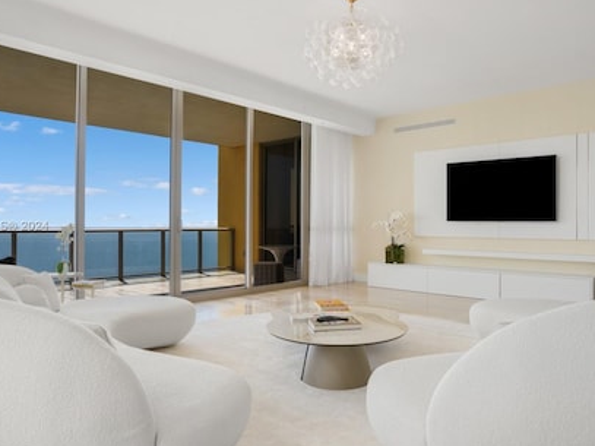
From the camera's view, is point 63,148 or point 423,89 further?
point 423,89

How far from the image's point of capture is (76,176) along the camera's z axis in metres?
4.68

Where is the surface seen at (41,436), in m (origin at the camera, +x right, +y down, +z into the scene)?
(-0.76, 0.64, 1.40)

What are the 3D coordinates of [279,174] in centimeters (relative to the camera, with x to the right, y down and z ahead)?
(-25, -74, 693)

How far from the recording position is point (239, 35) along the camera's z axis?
4.22 m

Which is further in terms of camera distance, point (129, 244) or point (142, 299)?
point (129, 244)

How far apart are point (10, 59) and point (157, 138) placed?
1573 millimetres

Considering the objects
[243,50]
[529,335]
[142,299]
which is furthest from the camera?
[243,50]

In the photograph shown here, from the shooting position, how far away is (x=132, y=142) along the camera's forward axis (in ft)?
17.7

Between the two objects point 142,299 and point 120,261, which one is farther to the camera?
point 120,261

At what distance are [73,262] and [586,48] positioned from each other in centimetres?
545

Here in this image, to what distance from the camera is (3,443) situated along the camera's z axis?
1.45 metres

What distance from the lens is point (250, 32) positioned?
4129 millimetres

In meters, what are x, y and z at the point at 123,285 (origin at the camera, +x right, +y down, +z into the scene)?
(-2.15, 0.78, 5.75)

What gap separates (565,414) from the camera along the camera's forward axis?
1.36 m

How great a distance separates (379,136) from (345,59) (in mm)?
4010

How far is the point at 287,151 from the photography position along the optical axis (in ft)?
22.9

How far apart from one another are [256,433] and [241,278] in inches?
174

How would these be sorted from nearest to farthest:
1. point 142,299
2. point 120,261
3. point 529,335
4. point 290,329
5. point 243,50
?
point 529,335
point 290,329
point 142,299
point 243,50
point 120,261

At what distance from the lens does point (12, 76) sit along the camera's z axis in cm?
451

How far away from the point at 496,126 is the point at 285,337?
185 inches

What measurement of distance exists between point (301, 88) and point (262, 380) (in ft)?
13.4

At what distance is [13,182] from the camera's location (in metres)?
4.44
